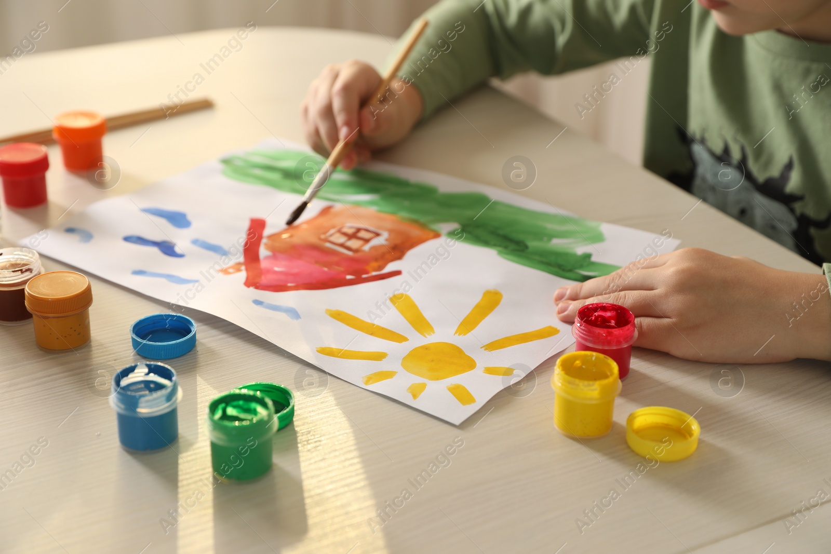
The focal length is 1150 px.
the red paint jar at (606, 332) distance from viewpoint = 614 mm
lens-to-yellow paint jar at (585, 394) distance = 576 mm
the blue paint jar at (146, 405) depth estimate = 563 mm
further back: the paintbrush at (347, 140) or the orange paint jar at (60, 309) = The paintbrush
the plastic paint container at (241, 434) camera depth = 544 mm
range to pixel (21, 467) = 558 mm
